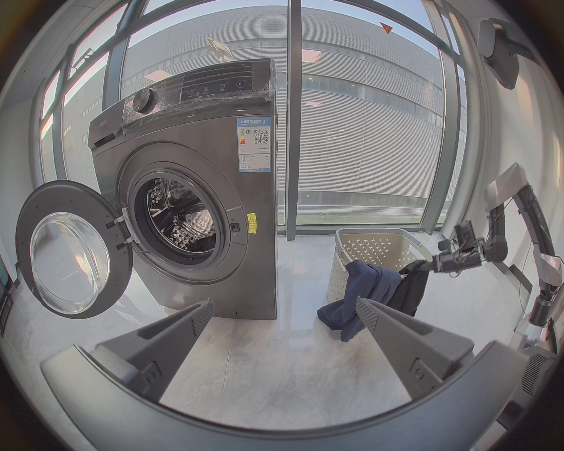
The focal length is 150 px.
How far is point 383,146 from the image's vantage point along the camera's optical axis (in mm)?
974

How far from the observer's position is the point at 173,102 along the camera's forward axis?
21.7 cm

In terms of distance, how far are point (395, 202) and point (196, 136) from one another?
1583 millimetres

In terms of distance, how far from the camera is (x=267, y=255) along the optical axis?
0.41m

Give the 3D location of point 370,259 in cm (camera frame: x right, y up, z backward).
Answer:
(43.9, -17.1, -68.2)

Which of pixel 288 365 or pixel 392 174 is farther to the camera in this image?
pixel 392 174

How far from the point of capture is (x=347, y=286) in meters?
0.41

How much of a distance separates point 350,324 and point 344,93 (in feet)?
4.26

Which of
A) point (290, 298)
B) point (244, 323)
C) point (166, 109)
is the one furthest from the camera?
point (290, 298)

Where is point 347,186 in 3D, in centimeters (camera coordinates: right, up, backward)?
(52.6, 31.3, -114.1)

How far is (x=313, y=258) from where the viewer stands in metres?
0.99

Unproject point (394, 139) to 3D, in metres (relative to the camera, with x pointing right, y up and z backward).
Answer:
(0.896, 0.685, -0.936)

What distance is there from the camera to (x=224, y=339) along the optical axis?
50.8 centimetres

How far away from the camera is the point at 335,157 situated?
3.358ft

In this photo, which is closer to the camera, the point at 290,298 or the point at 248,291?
the point at 248,291

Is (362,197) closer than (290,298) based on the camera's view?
No

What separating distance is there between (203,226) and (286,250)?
57.6cm

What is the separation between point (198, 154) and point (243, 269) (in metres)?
0.33

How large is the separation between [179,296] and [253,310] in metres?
0.32

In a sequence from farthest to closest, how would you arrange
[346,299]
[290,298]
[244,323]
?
[290,298] → [244,323] → [346,299]

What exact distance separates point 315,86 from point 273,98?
0.89 meters

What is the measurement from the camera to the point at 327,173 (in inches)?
42.82

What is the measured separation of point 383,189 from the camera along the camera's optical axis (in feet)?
3.81
